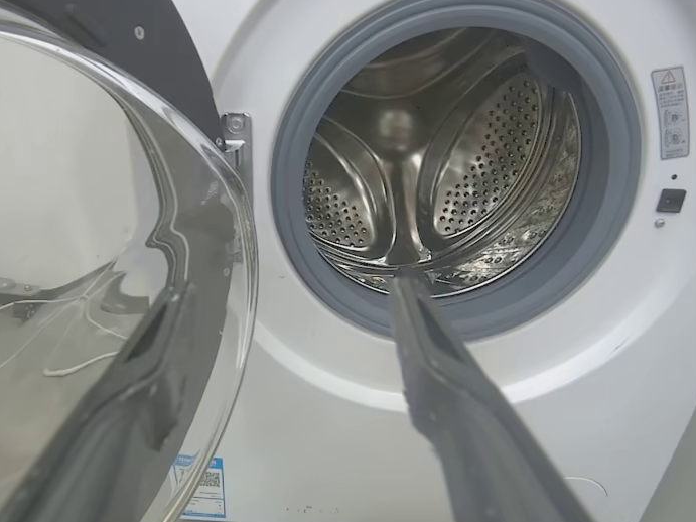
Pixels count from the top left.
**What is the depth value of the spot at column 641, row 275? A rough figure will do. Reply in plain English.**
The image puts the spot at column 641, row 275 at a depth of 0.52 metres.

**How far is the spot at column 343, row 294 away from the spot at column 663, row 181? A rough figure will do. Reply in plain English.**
The spot at column 663, row 181 lies at a distance from the spot at column 343, row 294 of about 0.32 metres.

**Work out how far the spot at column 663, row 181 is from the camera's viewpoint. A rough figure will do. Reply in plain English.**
Measured from the camera, the spot at column 663, row 181 is 0.48 metres away.

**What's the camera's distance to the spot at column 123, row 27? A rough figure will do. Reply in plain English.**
From where the picture was taken, the spot at column 123, row 27 is about 0.28 metres away.

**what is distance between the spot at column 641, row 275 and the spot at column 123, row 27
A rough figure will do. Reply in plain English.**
Between the spot at column 641, row 275 and the spot at column 123, row 27, the distance is 0.51 metres.

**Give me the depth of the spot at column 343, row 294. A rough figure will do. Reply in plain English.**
Seen from the camera, the spot at column 343, row 294 lies at a depth of 0.53 metres.

